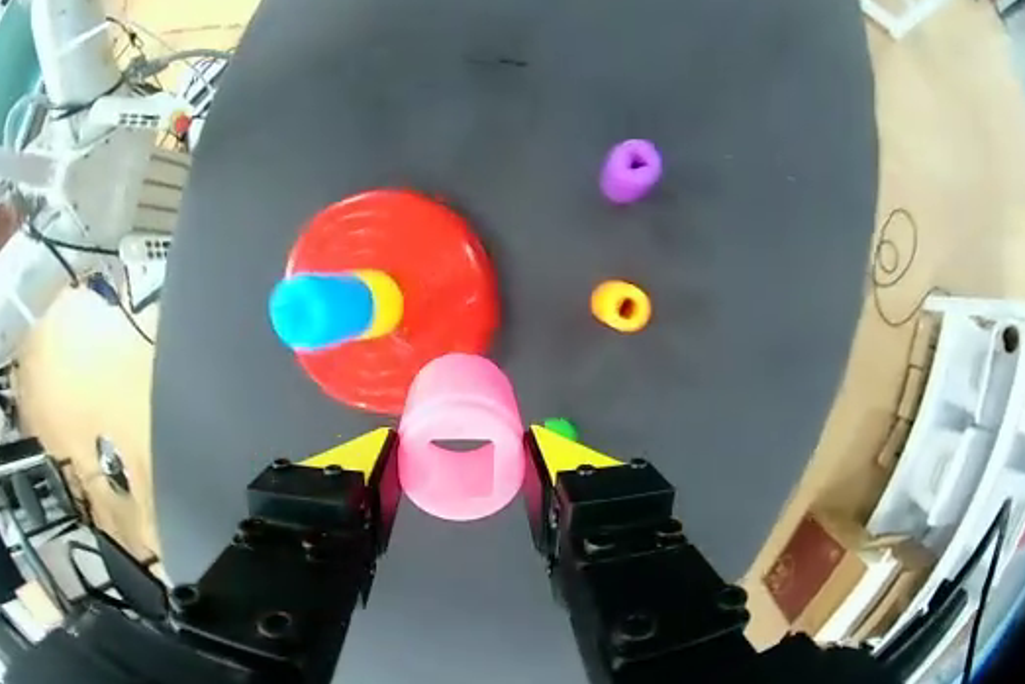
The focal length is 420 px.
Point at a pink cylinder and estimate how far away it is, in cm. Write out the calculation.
Location: (461, 398)
Edge pixels: (400, 437), (522, 437)
Size in the image = 522 - 400 = 122 px
Physical size: about 3.4 cm
Depth = focal length * physical size / size in the image = 420 * 3.4 / 122 = 11.7 cm
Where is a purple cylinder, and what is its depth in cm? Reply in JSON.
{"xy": [635, 167], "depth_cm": 24.8}
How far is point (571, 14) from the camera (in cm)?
29.0
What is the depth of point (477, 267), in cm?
28.4
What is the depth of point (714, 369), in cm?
27.3
